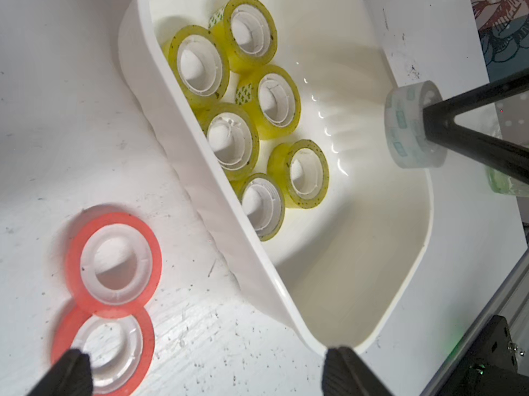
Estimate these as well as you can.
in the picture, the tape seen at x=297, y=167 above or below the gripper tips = above
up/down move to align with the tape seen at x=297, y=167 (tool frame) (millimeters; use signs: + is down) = 49
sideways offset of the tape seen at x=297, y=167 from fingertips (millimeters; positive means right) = 68
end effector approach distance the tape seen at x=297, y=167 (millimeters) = 188
